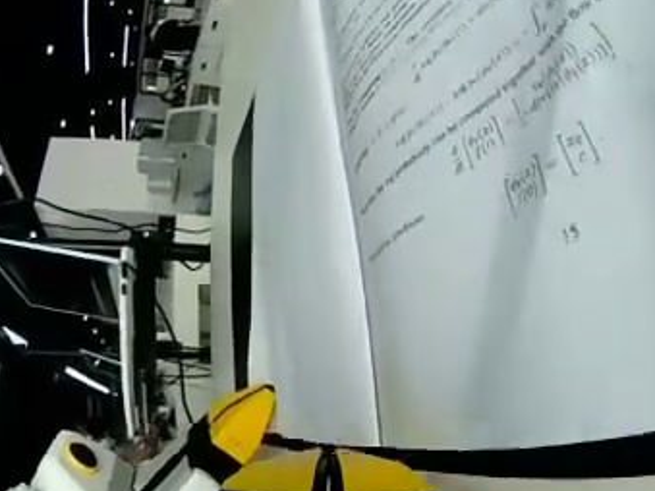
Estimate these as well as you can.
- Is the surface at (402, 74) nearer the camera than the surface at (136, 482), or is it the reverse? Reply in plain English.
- Should be the surface at (402, 74).
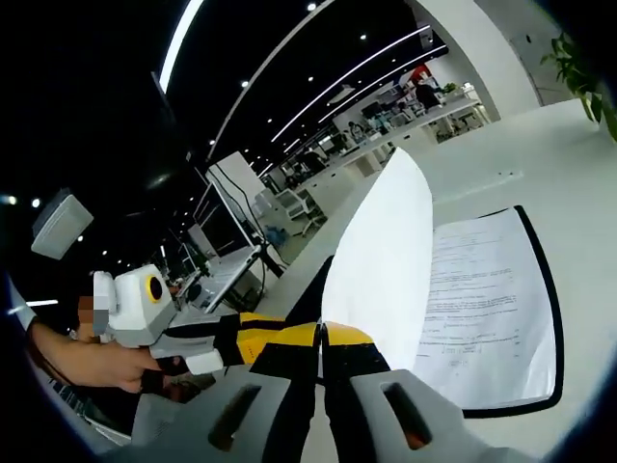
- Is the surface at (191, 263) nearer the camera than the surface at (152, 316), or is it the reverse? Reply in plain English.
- Should be the surface at (152, 316).
